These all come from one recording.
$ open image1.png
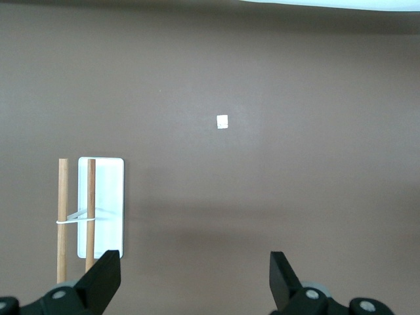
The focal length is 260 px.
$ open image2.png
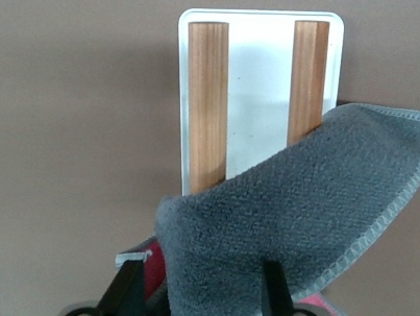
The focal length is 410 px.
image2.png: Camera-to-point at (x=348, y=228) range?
0.158m

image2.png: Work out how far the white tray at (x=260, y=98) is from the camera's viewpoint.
0.274m

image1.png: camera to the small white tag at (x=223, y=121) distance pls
0.595m

